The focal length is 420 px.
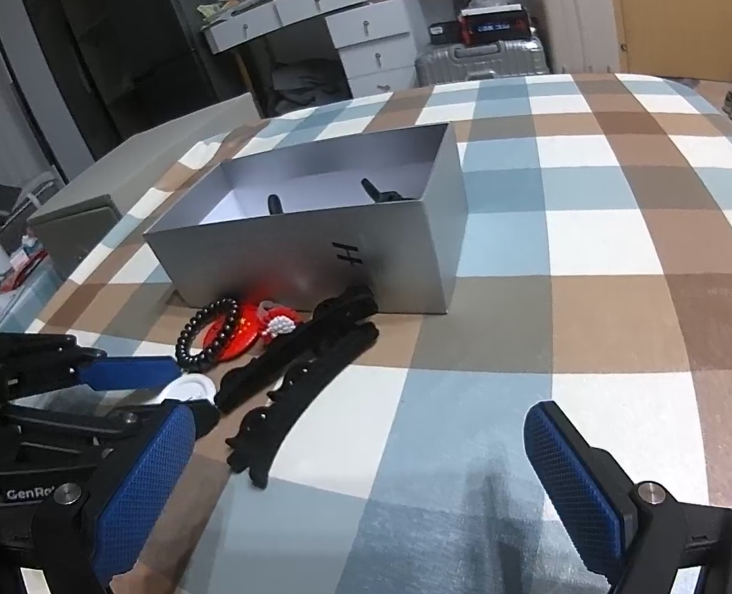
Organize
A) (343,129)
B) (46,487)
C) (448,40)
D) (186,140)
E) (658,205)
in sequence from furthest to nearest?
(448,40), (186,140), (343,129), (658,205), (46,487)

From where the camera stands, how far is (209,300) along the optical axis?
0.260 metres

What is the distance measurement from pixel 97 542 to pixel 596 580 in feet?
0.448

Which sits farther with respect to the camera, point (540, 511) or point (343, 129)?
point (343, 129)

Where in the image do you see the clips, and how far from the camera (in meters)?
(296,369), 0.190 meters

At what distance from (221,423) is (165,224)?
0.141 meters

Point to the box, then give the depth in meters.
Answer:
(309,248), 0.200 meters

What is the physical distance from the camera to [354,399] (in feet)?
0.594

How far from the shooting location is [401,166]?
0.257 m

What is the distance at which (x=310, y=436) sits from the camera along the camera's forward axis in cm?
17.2

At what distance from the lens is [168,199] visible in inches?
19.16

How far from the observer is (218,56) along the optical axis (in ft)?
5.773

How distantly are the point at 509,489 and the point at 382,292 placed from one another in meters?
0.111

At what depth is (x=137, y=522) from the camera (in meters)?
0.071

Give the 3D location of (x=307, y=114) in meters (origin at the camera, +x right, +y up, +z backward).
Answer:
(-0.090, 0.281, -0.592)

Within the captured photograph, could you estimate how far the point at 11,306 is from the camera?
2.186 feet

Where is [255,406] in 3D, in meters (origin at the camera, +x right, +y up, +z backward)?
(-0.053, -0.053, -0.192)

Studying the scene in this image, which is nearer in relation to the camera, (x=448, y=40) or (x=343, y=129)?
(x=343, y=129)

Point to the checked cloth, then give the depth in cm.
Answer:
(619,248), 20.0 cm

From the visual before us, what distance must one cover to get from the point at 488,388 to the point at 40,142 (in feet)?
11.581
